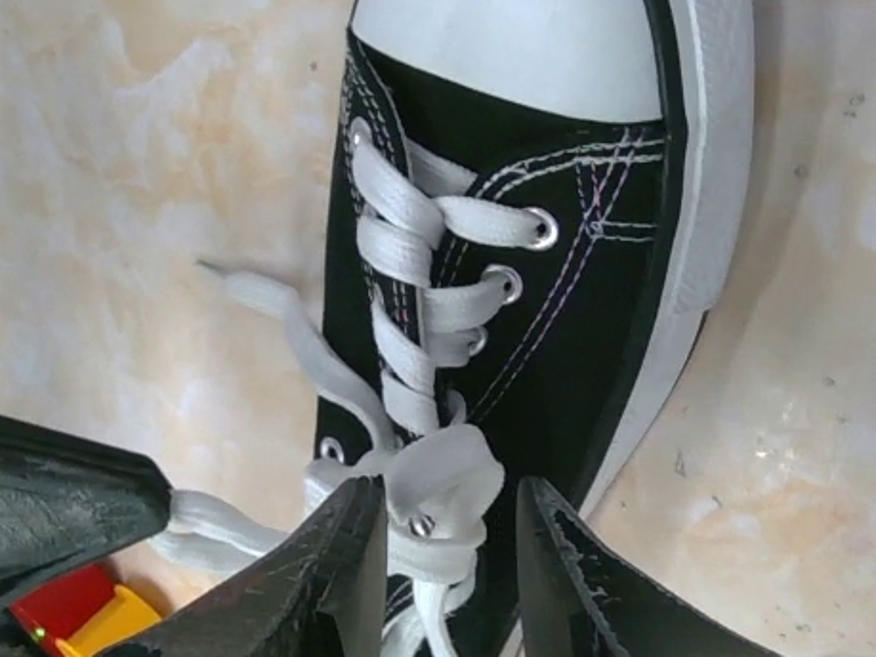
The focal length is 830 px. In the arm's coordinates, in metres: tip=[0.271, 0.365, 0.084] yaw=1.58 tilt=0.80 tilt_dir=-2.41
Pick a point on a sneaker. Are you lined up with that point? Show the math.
Sneaker: pixel (548, 115)
Where the gripper would land, going straight down: (480, 470)
Gap right in the picture ≈ 0.004 m
Gap up in the picture ≈ 0.065 m
Picture right, in the arm's axes = (cos(yaw), sin(yaw)) = (cos(1.58), sin(1.58)) = (-0.009, 1.000)
Picture up, in the arm's axes = (-sin(yaw), cos(yaw)) = (-1.000, -0.009)
Move = gap right · picture right + gap up · picture up = 0.004 · (-0.009, 1.000) + 0.065 · (-1.000, -0.009) = (-0.065, 0.003) m
Target = tip + move = (0.271, 0.365) + (-0.065, 0.003) = (0.206, 0.368) m
Distance to move = √((-0.065)² + 0.003²) = 0.065 m
Lined up (within 0.02 m)? 0.065 ≥ 0.02, so no
